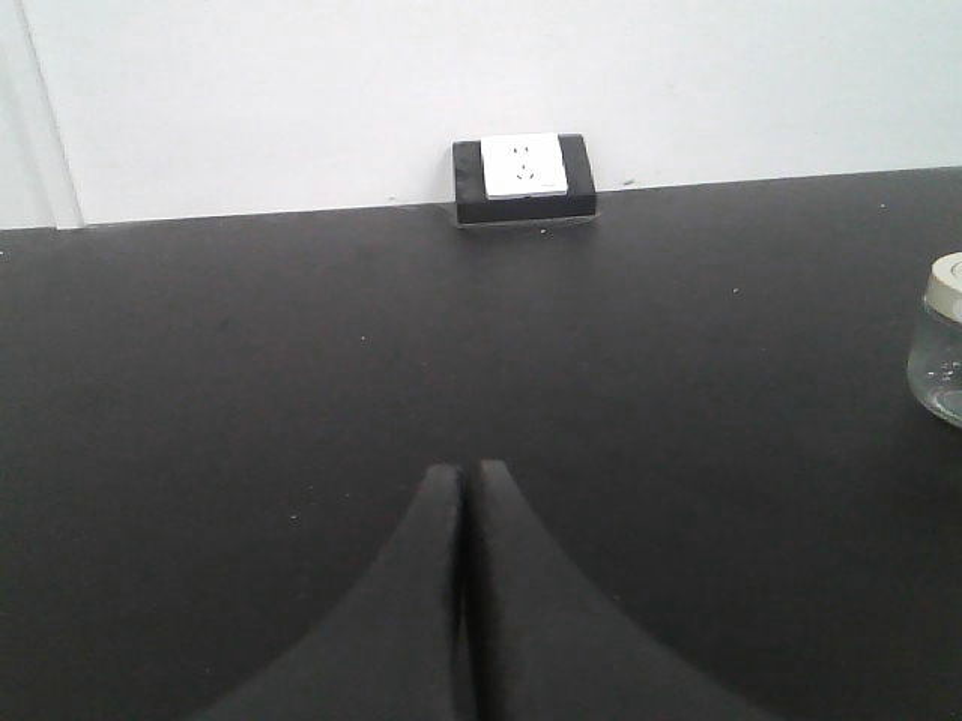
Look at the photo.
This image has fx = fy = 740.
Is the cream-white knobbed lid at (x=940, y=278) leftward or rightward of the gripper? Use a full sentence.

To grasp the cream-white knobbed lid at (x=940, y=278), the jaws have to slide right.

distance camera the cream-white knobbed lid at (x=940, y=278)
Round it. Use a full sentence.

The cream-white knobbed lid at (x=940, y=278) is at a depth of 38 cm.

